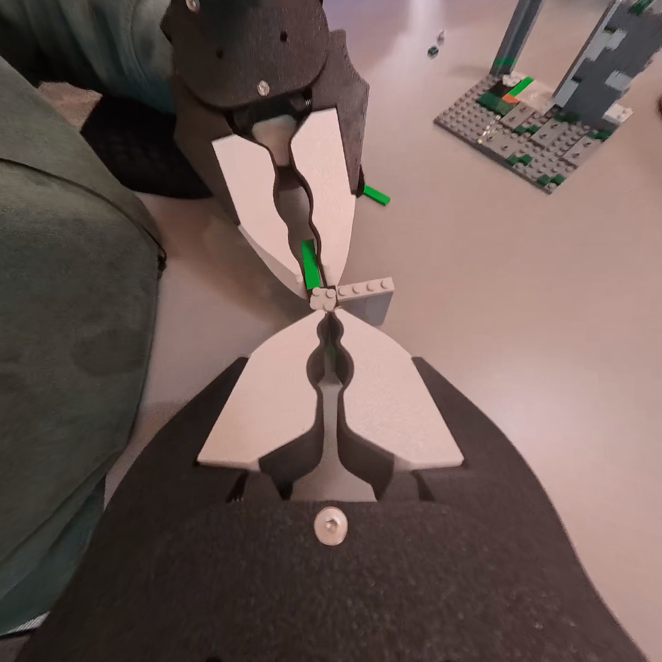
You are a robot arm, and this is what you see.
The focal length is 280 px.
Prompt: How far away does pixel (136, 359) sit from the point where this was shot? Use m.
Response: Around 0.199m.

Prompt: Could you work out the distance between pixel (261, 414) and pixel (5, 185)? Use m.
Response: It comes to 0.198m.

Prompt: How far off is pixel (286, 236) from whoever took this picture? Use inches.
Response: About 6.0in from the camera.

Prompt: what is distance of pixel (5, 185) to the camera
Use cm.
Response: Roughly 14.8cm from the viewpoint.

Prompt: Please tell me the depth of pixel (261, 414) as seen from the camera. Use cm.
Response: Its depth is about 7.5cm.

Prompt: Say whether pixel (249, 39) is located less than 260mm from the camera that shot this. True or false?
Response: True

